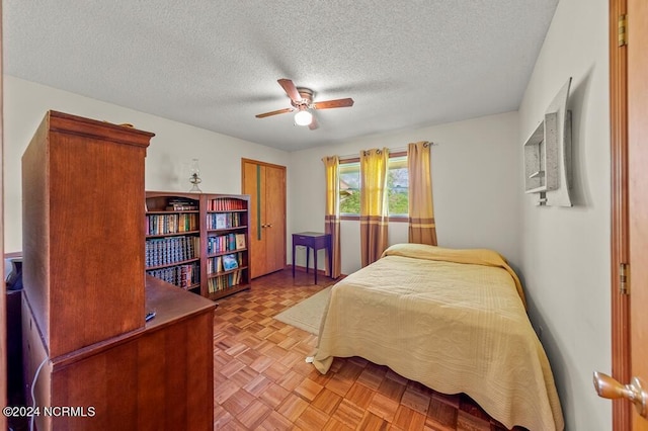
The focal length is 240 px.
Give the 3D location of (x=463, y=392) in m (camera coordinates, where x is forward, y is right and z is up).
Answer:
(1.42, 0.83, -1.05)

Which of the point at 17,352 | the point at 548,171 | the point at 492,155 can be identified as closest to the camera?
the point at 548,171

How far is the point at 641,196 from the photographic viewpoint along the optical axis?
0.53 meters

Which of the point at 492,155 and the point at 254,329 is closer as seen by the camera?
the point at 254,329

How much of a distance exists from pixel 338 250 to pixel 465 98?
2.62 meters

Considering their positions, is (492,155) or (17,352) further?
(492,155)

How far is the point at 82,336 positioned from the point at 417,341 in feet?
5.42

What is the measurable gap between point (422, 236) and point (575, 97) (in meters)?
2.30

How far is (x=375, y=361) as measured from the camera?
171cm

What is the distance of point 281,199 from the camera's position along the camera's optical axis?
4.52 metres

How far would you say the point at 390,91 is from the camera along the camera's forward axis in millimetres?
2246

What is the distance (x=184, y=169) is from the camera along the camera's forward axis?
3.11 m

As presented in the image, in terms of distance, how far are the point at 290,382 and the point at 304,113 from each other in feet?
7.05

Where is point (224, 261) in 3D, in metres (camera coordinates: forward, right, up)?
(3.35, -1.40, -0.65)

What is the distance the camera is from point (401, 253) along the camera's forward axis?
2.96 metres

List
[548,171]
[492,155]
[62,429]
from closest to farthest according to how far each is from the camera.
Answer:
[62,429], [548,171], [492,155]

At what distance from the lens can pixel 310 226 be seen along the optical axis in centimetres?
445

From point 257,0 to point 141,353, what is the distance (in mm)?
1730

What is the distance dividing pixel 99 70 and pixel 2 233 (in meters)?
2.21

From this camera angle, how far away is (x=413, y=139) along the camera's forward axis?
3.34 metres

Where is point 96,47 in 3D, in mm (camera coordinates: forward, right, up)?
(1611, -1541, 1143)

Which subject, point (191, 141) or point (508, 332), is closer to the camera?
point (508, 332)

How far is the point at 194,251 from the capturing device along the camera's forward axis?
2.99 m
